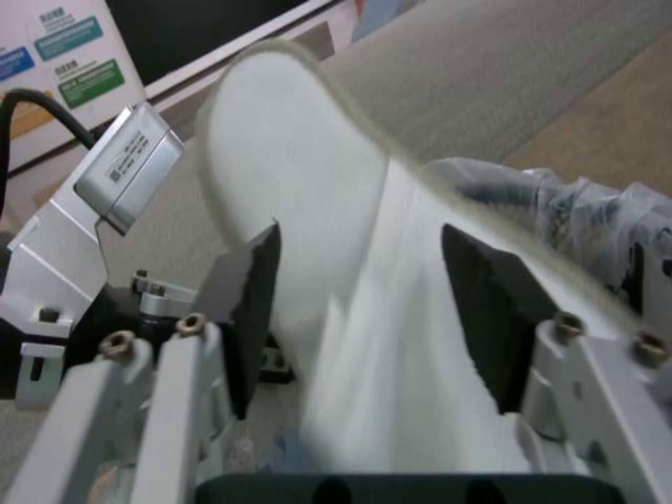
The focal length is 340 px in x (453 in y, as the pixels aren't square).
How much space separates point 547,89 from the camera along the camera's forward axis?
0.942 meters

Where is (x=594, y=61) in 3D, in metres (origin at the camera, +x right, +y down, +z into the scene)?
(0.747, -0.407, 0.948)

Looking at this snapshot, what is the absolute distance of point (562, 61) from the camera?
3.357 feet

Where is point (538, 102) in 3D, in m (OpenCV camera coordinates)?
(0.557, -0.303, 0.904)

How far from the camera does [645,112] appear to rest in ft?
2.244

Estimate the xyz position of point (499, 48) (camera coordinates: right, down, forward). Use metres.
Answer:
(0.662, -0.608, 1.332)

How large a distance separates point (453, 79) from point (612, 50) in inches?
18.76

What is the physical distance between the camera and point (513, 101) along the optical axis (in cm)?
97.2

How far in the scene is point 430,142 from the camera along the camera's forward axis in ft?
3.218

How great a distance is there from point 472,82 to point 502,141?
43.1 cm

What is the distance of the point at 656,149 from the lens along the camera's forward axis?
23.54 inches

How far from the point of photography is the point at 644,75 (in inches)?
30.76

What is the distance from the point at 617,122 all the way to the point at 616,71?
262mm

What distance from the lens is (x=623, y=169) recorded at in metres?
0.596

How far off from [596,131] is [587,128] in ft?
0.073

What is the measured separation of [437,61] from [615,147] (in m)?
1.021

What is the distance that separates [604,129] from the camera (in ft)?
2.302
